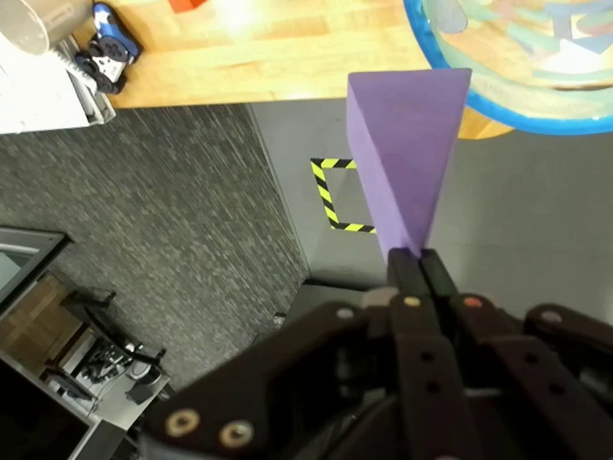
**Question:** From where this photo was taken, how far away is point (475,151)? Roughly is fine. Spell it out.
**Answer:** One hundred seventy-six centimetres.

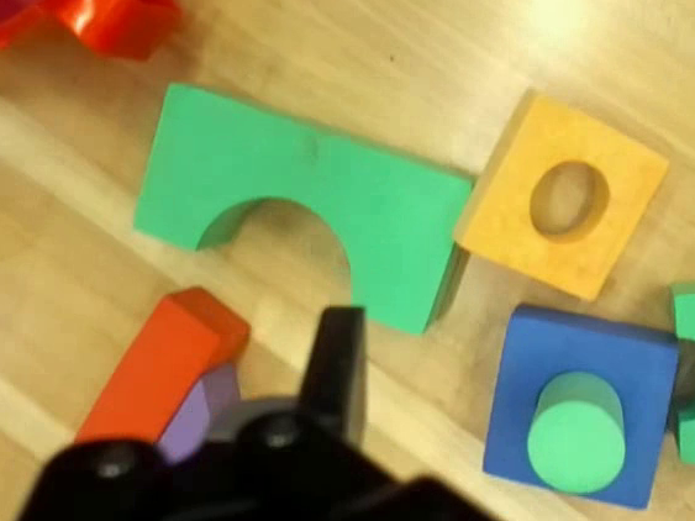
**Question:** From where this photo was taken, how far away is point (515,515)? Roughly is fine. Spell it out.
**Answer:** Forty-five centimetres.

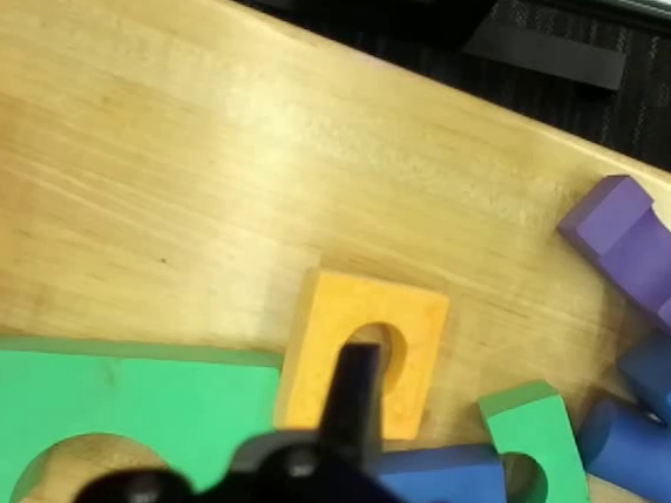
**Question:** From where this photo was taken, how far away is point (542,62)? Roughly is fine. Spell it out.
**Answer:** One hundred fifty-four centimetres.

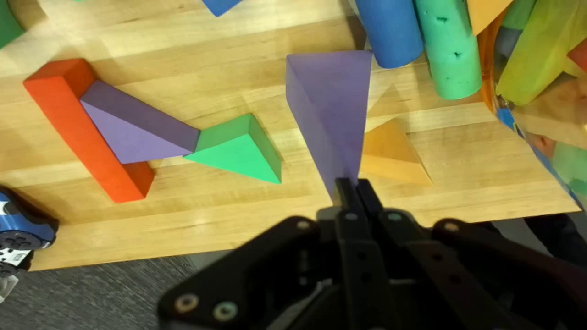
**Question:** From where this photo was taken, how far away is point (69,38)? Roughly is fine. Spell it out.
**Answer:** Twenty-eight centimetres.

